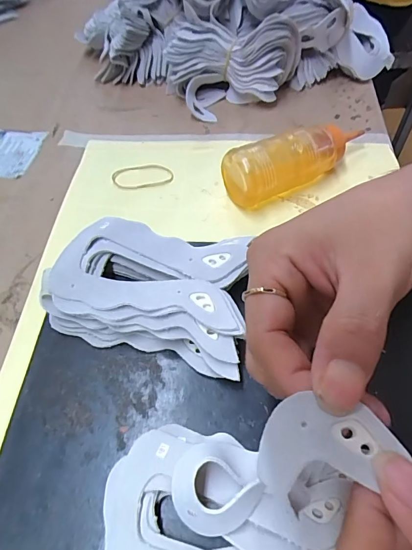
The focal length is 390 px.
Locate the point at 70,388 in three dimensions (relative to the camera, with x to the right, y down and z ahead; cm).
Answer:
(-8.5, 7.2, 24.3)

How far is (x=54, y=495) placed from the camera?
0.210 metres

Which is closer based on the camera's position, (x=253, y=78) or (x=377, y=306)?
(x=377, y=306)

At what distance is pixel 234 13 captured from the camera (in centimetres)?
44.7

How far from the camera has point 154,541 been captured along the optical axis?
0.612ft

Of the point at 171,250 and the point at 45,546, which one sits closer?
the point at 45,546

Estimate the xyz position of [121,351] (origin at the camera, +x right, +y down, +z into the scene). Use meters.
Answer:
(-0.056, 0.050, 0.254)

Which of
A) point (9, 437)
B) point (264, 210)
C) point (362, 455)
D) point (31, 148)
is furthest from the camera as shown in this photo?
point (31, 148)

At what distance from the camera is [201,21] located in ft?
1.339

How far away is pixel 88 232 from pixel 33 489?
0.164 meters

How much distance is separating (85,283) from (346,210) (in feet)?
0.555

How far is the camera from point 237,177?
0.327m

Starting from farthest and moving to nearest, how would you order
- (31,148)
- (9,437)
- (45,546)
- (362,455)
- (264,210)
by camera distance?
(31,148)
(264,210)
(9,437)
(45,546)
(362,455)

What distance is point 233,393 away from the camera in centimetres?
23.9

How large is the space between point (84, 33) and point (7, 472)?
507 millimetres

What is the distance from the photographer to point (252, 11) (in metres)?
0.414

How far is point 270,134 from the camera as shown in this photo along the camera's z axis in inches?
16.38

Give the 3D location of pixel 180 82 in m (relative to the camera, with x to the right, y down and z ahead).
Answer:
(-0.028, -0.214, 0.428)

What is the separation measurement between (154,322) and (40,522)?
121 millimetres

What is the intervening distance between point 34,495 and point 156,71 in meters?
0.445

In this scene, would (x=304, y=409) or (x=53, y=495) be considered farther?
(x=53, y=495)

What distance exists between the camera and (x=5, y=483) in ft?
0.706

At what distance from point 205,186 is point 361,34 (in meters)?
0.265
